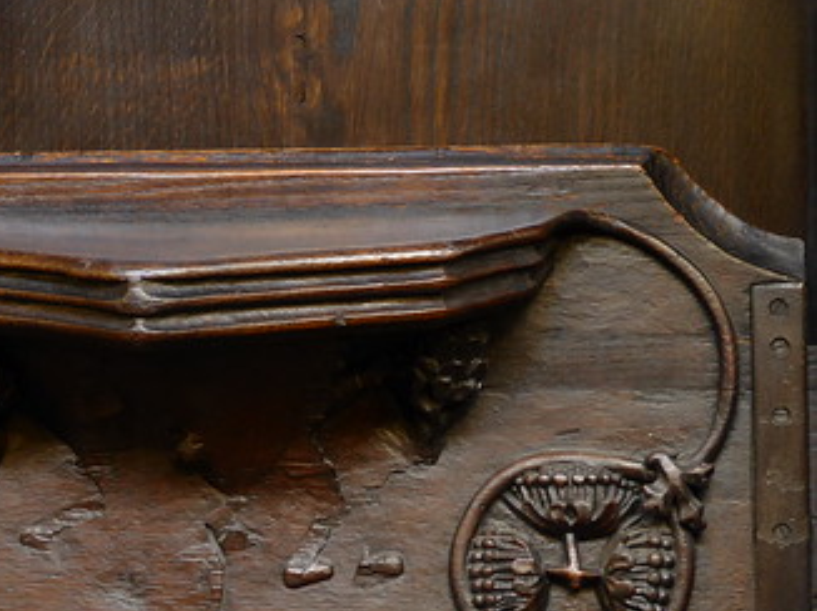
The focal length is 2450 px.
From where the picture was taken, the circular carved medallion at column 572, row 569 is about 1.28 meters away.
